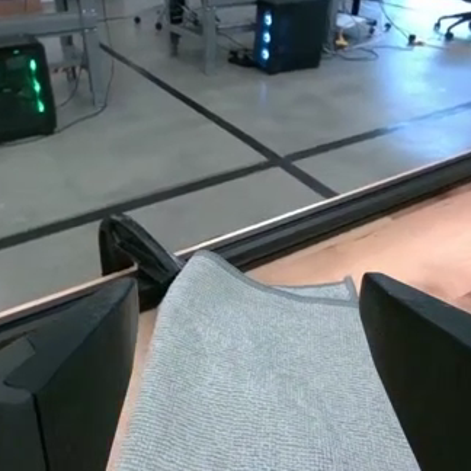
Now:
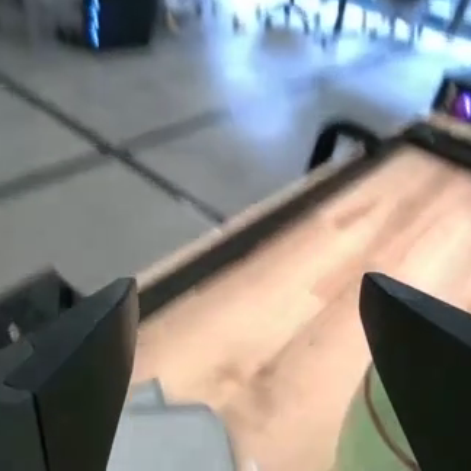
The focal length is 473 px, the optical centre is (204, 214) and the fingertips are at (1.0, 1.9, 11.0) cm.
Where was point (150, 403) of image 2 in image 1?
[345, 297]
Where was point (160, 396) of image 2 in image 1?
[355, 293]
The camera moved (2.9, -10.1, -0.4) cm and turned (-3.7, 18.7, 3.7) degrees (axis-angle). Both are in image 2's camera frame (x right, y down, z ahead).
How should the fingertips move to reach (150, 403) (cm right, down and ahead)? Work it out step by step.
In image 1: (345, 297)
Lens distortion: small
Corrected for the turn = (345, 297) rotated by (3.7, -18.7, -3.7) degrees = (190, 259)
Parallax in y = 259 - 403 = -144 px
Pixels from centre = 259 - 214 = 45 px
Depth = (focal length · move down - pixels from centre · move ahead) / parallax = (473 · (-10.1) - 45 · (-0.4)) / (-144) = (-4777.3 - (-18)) / (-144) = -4759.3 / (-144) = 33.1 cm
Right of the camera = (x - centre x) · depth / focal length = (150 - 204) · 33.1 / 473 = -3.8 cm
Down from the camera = (y - centre y) · depth / focal length = (403 - 214) · 33.1 / 473 = 13.2 cm
Offset = (right, down, depth) - fingertips = (-3.8, 13.2, 33.1) - (1.0, 1.9, 11.0) = (-4.8, 11.3, 22.1) cm
Between the fingers? no
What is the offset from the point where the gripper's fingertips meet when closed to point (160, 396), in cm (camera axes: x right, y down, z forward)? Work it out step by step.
In image 1: (355, 293)
Lens distortion: small
Corrected for the turn = (355, 293) rotated by (3.7, -18.7, -3.7) degrees = (199, 254)
Parallax in y = 254 - 396 = -142 px
Pixels from centre = 254 - 214 = 40 px
Depth = (focal length · move down - pixels from centre · move ahead) / parallax = (473 · (-10.1) - 40 · (-0.4)) / (-142) = (-4777.3 - (-16)) / (-142) = -4761.3 / (-142) = 33.5 cm
Right of the camera = (x - centre x) · depth / focal length = (160 - 204) · 33.5 / 473 = -3.1 cm
Down from the camera = (y - centre y) · depth / focal length = (396 - 214) · 33.5 / 473 = 12.9 cm
Offset = (right, down, depth) - fingertips = (-3.1, 12.9, 33.5) - (1.0, 1.9, 11.0) = (-4.1, 11.0, 22.5) cm
Between the fingers? no
